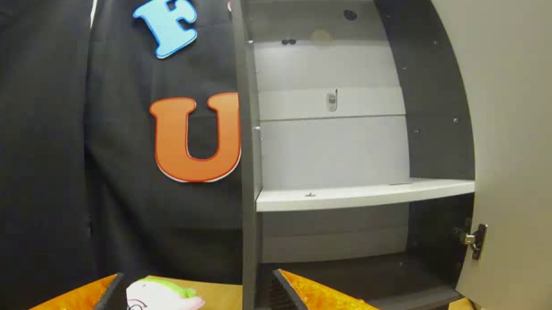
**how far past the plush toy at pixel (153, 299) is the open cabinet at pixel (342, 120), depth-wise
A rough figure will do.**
186 mm

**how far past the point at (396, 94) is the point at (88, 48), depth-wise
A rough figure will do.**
168 mm

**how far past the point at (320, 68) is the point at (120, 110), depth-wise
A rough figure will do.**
158 mm

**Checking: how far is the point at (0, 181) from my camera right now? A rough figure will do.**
514 mm

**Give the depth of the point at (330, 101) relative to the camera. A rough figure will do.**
624 mm

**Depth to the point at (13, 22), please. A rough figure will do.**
501 mm

